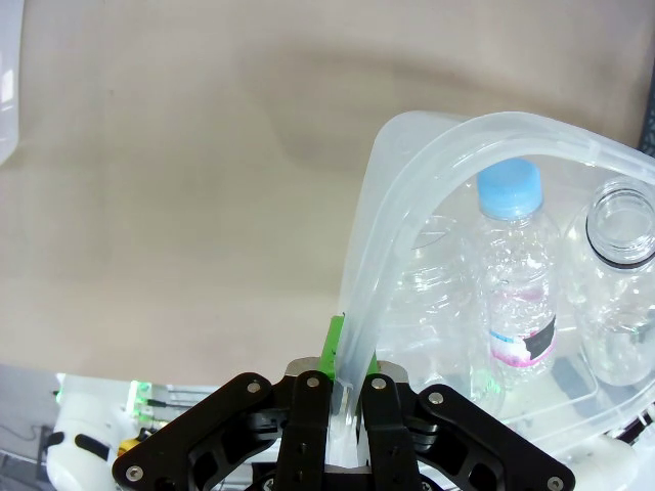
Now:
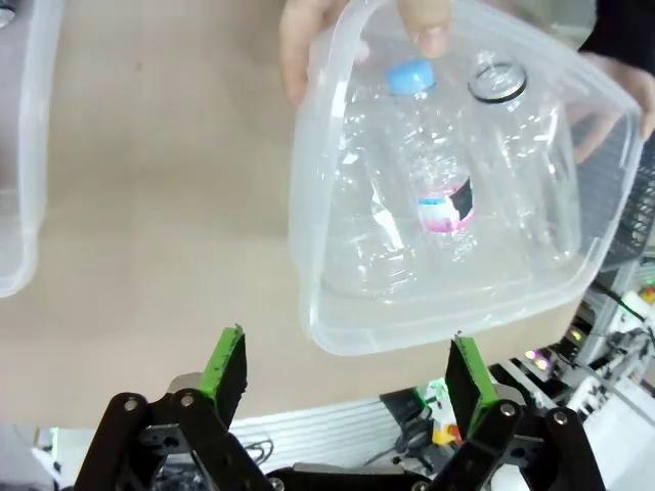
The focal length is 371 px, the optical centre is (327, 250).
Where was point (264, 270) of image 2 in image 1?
[254, 211]
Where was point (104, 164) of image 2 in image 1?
[71, 86]
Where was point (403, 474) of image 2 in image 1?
on the gripper
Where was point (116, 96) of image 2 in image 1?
[81, 14]
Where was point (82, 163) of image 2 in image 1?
[50, 87]
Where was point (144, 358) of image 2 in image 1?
[124, 305]
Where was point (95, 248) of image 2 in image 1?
[66, 178]
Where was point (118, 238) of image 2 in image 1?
[87, 168]
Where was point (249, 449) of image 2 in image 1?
hidden
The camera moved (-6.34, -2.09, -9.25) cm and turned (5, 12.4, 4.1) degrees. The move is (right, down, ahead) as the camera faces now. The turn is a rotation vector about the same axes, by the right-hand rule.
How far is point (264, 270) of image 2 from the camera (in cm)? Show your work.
Match in image 1: (254, 211)
Lens distortion: small
With the camera's turn undone = (254, 211) rotated by (-5, -12.4, -4.1) degrees = (164, 251)
Shift in x = 164 − 264 = -100 px
Pixels from centre = 164 − 327 = -163 px
Depth = (focal length × move right − pixels from centre × move ahead) ÷ shift = (371 × (-6.34) − (-163) × (-9.25)) ÷ (-100) = (-2352.14 − 1507.75) ÷ (-100) = -3859.89 ÷ (-100) = 38.6 cm
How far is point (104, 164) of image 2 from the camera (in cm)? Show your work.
Match in image 1: (71, 86)
Lens distortion: too large to triangulate
Depth ≈ 27.8 cm
